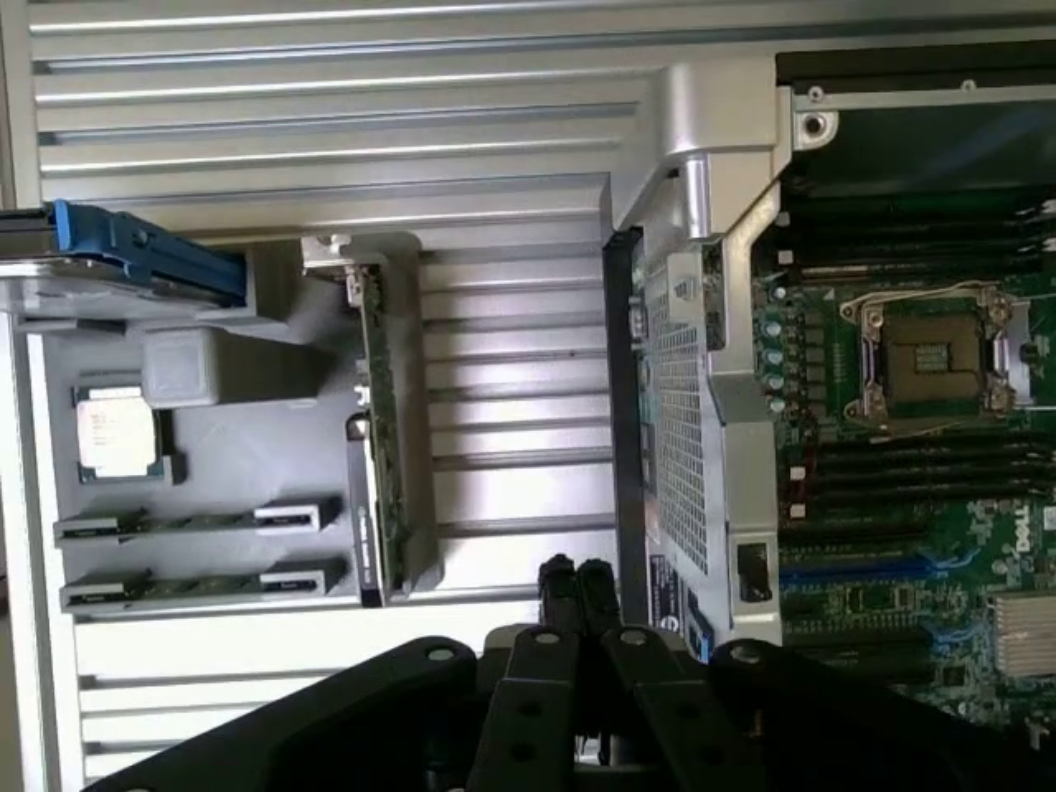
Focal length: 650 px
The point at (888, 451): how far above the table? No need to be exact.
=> Its height is 2 cm.
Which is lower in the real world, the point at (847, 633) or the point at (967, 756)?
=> It's the point at (847, 633).
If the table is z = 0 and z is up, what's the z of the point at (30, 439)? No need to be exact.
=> It's 0 cm up.
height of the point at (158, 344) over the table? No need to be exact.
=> Its height is 15 cm.
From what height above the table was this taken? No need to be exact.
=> It's 38 cm up.
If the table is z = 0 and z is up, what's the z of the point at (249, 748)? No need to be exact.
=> Its height is 30 cm.
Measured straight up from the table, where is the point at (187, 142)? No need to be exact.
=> It's 0 cm up.
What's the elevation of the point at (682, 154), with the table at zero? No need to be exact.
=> Its height is 16 cm.
